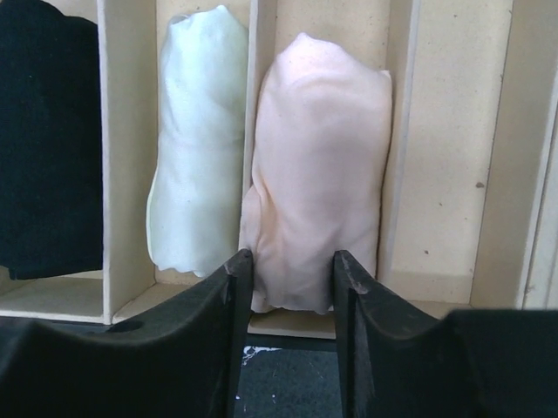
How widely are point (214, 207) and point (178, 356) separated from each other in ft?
0.300

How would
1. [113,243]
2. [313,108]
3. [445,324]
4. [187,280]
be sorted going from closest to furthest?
[445,324] < [313,108] < [113,243] < [187,280]

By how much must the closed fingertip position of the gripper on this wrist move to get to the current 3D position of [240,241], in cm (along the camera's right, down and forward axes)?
(-2.0, -0.6, 0.3)

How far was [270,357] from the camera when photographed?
0.708ft

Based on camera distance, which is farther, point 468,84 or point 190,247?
point 468,84

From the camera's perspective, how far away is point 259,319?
164 millimetres

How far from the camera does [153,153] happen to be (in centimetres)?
18.6

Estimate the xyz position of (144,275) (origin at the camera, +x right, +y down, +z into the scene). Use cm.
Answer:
(-6.4, 3.2, 18.8)

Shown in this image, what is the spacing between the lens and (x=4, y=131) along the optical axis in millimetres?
143

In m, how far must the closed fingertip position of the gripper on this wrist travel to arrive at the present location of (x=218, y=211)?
0.034

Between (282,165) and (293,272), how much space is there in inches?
1.63

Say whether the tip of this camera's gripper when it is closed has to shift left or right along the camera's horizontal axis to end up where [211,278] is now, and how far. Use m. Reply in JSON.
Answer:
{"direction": "left", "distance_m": 0.025}

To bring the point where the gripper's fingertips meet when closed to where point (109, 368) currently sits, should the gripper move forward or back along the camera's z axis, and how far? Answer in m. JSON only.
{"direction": "back", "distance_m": 0.100}

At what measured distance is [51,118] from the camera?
14.6cm

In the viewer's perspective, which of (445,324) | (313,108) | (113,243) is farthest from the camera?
(113,243)

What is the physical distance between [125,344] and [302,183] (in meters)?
0.101

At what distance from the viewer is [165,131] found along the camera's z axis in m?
0.155

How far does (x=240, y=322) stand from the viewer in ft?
0.386

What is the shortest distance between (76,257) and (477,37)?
20.6 centimetres

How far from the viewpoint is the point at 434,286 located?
0.198m

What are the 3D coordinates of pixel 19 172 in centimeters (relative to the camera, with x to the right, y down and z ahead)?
(-9.4, -1.3, 14.5)

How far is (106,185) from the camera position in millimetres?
156

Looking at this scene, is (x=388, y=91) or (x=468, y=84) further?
(x=468, y=84)

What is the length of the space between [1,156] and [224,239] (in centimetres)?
8.5

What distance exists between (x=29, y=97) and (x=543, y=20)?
7.95 inches

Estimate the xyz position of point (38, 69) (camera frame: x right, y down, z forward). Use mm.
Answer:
(-86, -50, 143)
